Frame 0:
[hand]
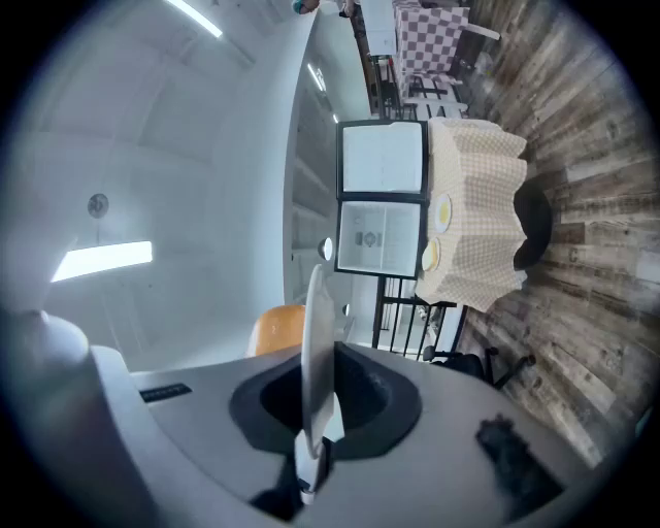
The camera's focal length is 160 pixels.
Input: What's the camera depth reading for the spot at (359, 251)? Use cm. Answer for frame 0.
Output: about 110 centimetres
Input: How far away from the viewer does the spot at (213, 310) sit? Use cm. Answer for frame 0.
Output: about 240 centimetres
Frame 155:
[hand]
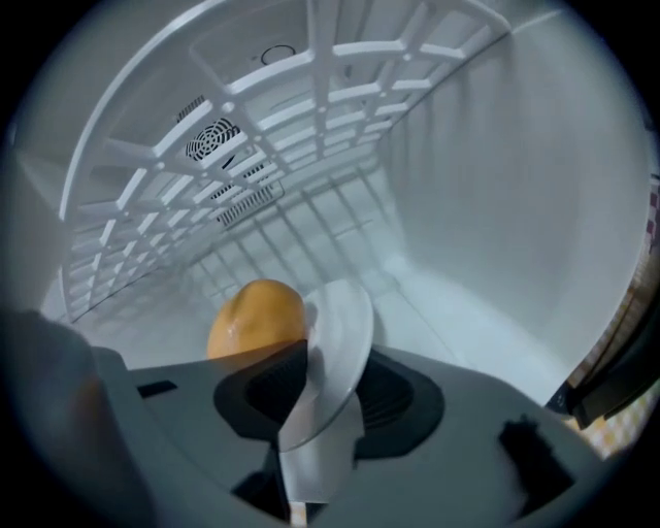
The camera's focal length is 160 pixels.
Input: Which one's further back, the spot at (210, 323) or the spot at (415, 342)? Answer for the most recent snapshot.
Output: the spot at (210, 323)
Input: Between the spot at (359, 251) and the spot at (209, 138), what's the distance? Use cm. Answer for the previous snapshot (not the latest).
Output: about 353 centimetres
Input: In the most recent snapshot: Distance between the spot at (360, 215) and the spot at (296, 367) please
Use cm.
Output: about 18 centimetres
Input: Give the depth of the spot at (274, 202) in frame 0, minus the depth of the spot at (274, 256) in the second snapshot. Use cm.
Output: 175 centimetres
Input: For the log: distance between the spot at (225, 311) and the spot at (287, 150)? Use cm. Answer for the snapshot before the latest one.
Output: about 283 centimetres
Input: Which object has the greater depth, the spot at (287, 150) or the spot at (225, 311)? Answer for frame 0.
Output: the spot at (225, 311)
